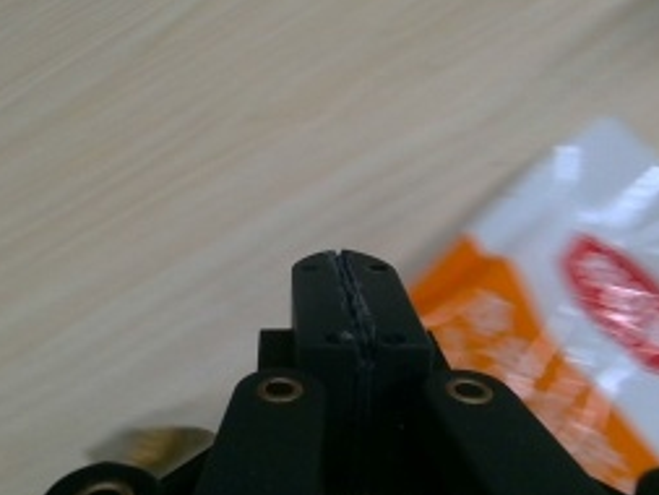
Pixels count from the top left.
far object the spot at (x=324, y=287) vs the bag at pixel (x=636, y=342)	bag at pixel (x=636, y=342)
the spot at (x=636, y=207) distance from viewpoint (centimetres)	17.1
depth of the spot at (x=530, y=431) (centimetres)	6.7
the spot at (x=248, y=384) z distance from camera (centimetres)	7.5
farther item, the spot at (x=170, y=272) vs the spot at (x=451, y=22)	spot at (x=451, y=22)
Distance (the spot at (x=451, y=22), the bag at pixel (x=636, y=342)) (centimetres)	15.3
